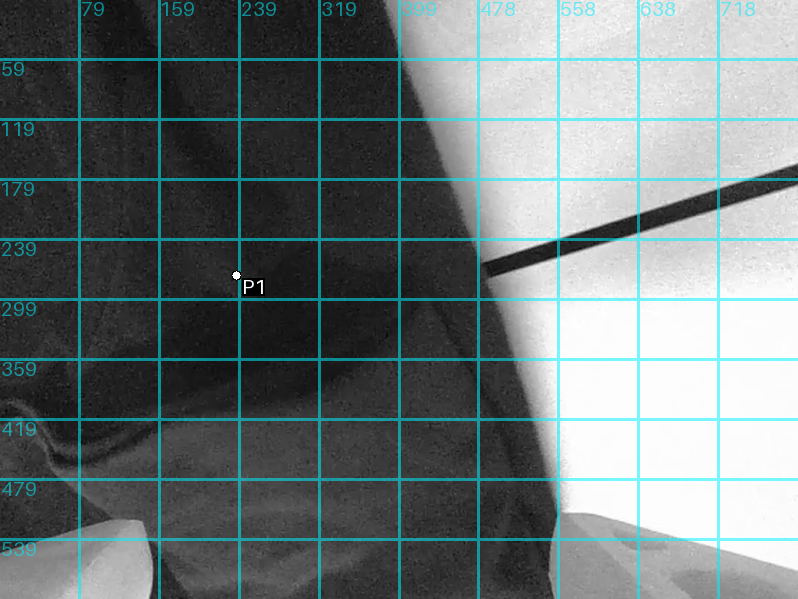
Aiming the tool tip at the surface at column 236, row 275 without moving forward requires 0.029 metres to the left and 0.020 metres up.
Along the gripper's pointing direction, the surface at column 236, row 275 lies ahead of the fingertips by 0.074 metres.
